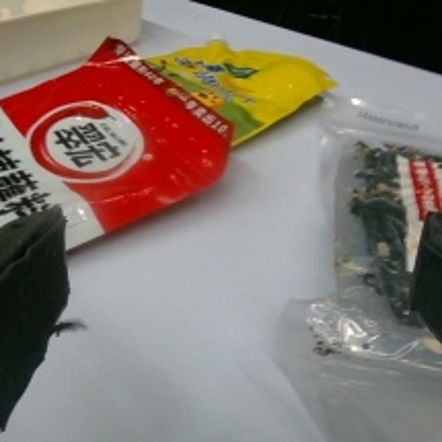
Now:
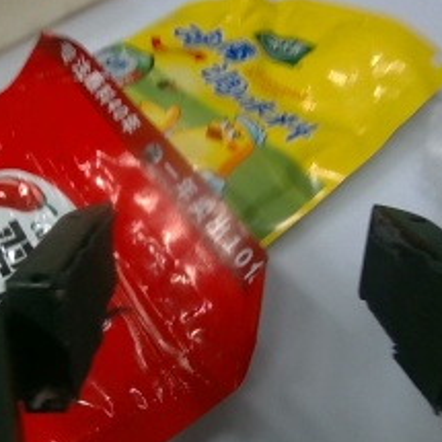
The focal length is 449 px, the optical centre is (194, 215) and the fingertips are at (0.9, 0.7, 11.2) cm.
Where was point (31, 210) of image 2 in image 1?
[100, 118]
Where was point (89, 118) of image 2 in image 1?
[132, 79]
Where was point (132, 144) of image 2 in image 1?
[159, 89]
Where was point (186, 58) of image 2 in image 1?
[183, 67]
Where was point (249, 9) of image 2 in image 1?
[219, 53]
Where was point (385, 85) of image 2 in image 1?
[297, 85]
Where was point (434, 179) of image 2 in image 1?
[328, 130]
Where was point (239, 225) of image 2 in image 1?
[220, 117]
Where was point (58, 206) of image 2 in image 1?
[116, 116]
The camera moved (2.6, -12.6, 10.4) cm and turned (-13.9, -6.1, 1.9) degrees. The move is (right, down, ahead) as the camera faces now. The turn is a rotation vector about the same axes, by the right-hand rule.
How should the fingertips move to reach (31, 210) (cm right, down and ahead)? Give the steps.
Match in image 1: (100, 118)
Lens distortion: small
With the camera's turn undone = (100, 118) rotated by (13.9, 6.1, -1.9) degrees = (138, 1)
Disparity in y = 1 − 210 = -209 px
Pixels from centre = 1 − 215 = -214 px
Depth = (focal length × move down − pixels from centre × move ahead) / disparity = (449 × (-12.6) − (-214) × 10.4) / (-209) = (-5657.4 − (-2225.6)) / (-209) = -3431.8 / (-209) = 16.4 cm
Right of the camera = (x − centre x) × depth / focal length = (31 − 194) × 16.4 / 449 = -6.0 cm
Down from the camera = (y − centre y) × depth / focal length = (210 − 215) × 16.4 / 449 = -0.2 cm
From the fingertips = (right, down, depth) − fingertips = (-6.0, -0.2, 16.4) − (0.9, 0.7, 11.2) = (-6.9, -0.9, 5.2) cm
Between the fingers? no
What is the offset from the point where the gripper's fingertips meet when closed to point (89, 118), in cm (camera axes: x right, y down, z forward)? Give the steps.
Match in image 1: (132, 79)
Lens distortion: small
With the camera's turn undone = (132, 79) rotated by (13.9, 6.1, -1.9) degrees = (169, -48)
Disparity in y = -48 − 118 = -166 px
Pixels from centre = -48 − 215 = -263 px
Depth = (focal length × move down − pixels from centre × move ahead) / disparity = (449 × (-12.6) − (-263) × 10.4) / (-166) = (-5657.4 − (-2735.2)) / (-166) = -2922.2 / (-166) = 17.6 cm
Right of the camera = (x − centre x) × depth / focal length = (89 − 194) × 17.6 / 449 = -4.1 cm
Down from the camera = (y − centre y) × depth / focal length = (118 − 215) × 17.6 / 449 = -3.8 cm
From the fingertips = (right, down, depth) − fingertips = (-4.1, -3.8, 17.6) − (0.9, 0.7, 11.2) = (-5.0, -4.5, 6.4) cm
Between the fingers? no
